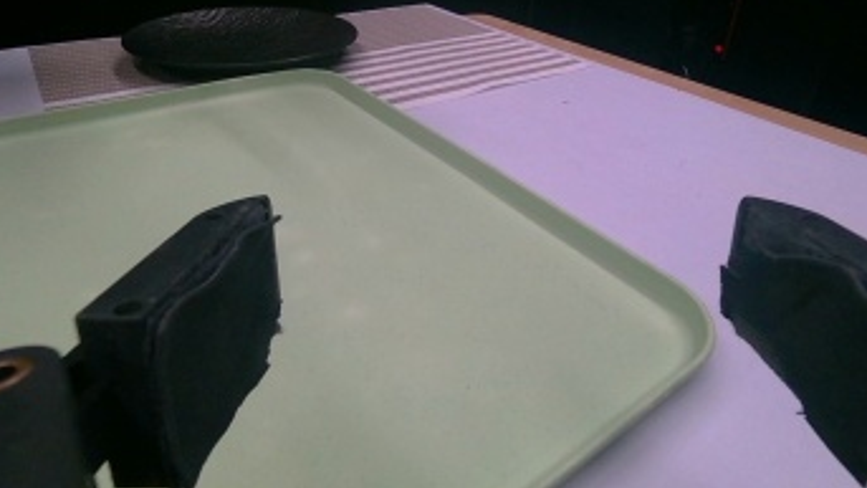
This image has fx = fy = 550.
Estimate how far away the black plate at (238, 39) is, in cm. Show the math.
True size ≈ 20.8 cm
Edges: (122, 47), (357, 33)
Apparent size = √((357 − 122)² + (47 − 33)²) = 235 px
Depth = focal length × true size ÷ apparent size = 550 × 20.8 ÷ 235 = 48.7 cm
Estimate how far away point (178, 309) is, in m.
0.064
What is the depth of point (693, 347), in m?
0.216
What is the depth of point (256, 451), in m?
0.173
